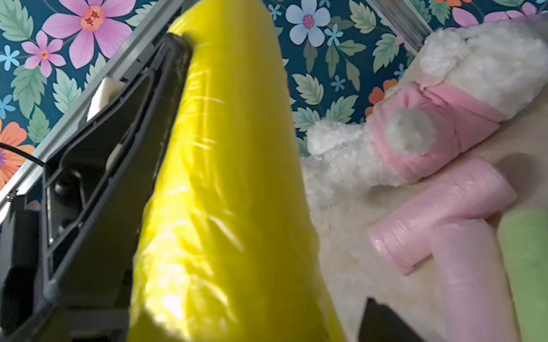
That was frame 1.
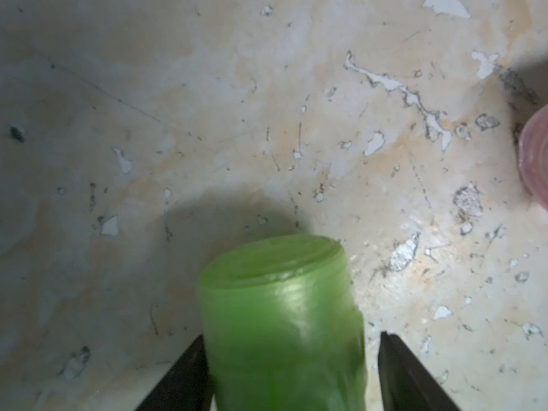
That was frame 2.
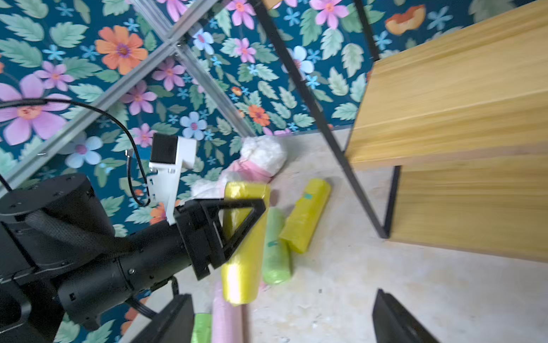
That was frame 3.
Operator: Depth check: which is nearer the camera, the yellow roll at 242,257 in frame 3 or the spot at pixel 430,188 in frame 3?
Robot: yellow roll at 242,257 in frame 3
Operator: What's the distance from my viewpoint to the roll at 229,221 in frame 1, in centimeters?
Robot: 8.5
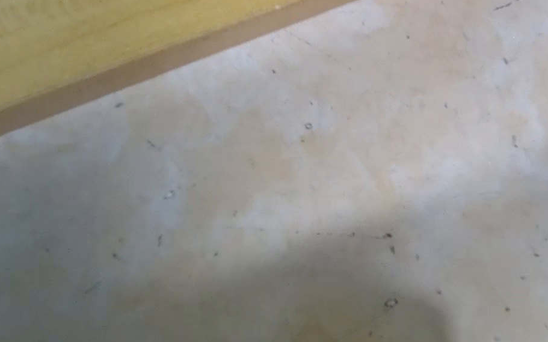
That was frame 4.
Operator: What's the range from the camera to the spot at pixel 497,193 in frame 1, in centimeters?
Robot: 39.6
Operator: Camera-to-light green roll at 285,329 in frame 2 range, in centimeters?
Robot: 7.3
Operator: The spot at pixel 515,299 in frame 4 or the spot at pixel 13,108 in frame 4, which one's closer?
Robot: spot at pixel 515,299 in frame 4
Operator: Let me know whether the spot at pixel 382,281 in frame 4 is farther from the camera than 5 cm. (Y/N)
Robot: Y.
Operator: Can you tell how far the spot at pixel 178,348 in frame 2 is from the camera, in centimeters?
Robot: 11.8
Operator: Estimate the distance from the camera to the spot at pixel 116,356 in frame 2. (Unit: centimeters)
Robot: 11.8
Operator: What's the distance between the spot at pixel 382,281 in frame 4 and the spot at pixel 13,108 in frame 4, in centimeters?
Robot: 11.0
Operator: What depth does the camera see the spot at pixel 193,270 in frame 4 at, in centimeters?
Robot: 12.0
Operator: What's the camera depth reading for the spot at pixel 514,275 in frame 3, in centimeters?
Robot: 25.9
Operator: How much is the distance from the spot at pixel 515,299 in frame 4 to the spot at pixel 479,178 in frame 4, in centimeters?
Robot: 3.7
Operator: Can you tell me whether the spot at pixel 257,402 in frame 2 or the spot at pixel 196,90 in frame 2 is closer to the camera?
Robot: spot at pixel 257,402 in frame 2
